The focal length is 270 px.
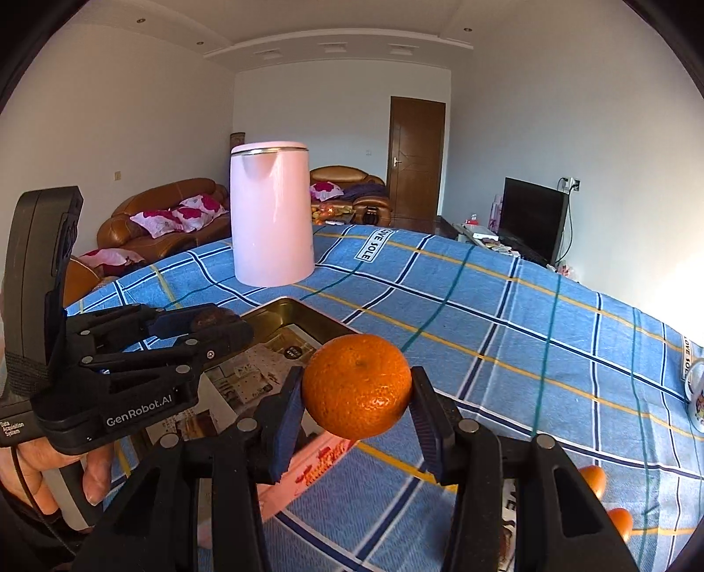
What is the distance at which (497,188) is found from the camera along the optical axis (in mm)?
2171

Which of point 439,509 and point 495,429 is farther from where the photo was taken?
point 495,429

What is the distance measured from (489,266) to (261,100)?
15.044 feet

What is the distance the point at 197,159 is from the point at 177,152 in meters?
0.429

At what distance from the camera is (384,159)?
3.753 meters

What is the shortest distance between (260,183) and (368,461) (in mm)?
344

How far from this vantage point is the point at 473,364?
0.256 m

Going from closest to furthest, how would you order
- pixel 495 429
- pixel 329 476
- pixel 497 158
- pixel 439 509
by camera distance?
1. pixel 439 509
2. pixel 329 476
3. pixel 495 429
4. pixel 497 158

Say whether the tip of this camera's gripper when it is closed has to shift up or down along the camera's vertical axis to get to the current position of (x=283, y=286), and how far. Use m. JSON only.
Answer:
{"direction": "up", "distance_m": 0.061}

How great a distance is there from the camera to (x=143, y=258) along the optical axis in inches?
52.46

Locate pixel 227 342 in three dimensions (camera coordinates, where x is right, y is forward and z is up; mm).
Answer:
(-76, 147, -23)

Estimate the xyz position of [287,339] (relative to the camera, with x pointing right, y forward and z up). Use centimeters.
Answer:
(-7.1, 27.9, -3.8)

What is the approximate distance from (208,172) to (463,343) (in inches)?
163.16

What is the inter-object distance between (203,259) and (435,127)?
4354 mm

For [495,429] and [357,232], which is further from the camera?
[357,232]

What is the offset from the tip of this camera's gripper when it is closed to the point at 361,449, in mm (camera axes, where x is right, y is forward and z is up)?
(3, 48, -70)

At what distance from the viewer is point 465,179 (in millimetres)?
3015

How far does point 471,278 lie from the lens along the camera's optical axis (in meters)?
0.367

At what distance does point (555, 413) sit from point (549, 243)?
147.8cm

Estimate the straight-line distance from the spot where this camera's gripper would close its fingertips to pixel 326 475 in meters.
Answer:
0.089

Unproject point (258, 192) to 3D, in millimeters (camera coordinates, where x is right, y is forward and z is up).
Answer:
(-132, 332, 151)

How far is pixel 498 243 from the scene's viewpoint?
1.782 meters

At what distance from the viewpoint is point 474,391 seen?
22.3 cm

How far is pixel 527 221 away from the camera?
1.475 m

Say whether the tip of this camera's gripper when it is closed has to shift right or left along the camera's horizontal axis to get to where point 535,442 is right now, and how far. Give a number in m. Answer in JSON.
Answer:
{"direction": "right", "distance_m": 0.053}

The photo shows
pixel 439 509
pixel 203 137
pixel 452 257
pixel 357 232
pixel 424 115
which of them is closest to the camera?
pixel 439 509

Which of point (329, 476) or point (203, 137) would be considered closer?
point (329, 476)
